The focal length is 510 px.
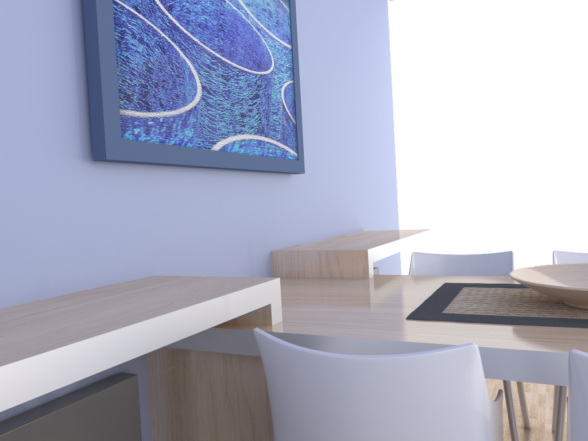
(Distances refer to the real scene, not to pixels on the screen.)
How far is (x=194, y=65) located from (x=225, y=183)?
470 millimetres

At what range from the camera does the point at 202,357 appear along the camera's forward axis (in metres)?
1.49

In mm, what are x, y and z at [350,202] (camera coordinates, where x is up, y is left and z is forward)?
(112, -362, 3255)

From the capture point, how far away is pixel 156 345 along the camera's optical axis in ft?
3.21

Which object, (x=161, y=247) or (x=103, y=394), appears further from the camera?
(x=161, y=247)

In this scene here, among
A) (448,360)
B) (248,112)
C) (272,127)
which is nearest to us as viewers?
(448,360)

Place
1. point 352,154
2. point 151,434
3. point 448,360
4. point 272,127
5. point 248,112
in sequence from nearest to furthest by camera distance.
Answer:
point 448,360, point 151,434, point 248,112, point 272,127, point 352,154

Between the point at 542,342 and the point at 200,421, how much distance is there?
3.18 feet

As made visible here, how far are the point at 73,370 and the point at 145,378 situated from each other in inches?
32.5

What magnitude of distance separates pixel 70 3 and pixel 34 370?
105 centimetres

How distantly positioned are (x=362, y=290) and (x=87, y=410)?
973 millimetres

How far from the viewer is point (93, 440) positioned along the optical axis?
130 centimetres

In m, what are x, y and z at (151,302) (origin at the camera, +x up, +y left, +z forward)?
(-0.18, 0.32, 1.14)

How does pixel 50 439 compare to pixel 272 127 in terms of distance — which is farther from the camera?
pixel 272 127

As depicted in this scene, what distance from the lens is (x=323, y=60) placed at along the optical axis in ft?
9.67

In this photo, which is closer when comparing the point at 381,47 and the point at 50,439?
the point at 50,439

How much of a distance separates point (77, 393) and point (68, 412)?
0.26 ft

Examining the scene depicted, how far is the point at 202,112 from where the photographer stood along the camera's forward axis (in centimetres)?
178

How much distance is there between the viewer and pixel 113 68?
1.42m

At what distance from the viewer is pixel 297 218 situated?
2.57 m

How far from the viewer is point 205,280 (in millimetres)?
1452

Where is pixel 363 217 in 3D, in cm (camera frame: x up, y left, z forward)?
(2, -48, 347)

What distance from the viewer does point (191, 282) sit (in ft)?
4.70
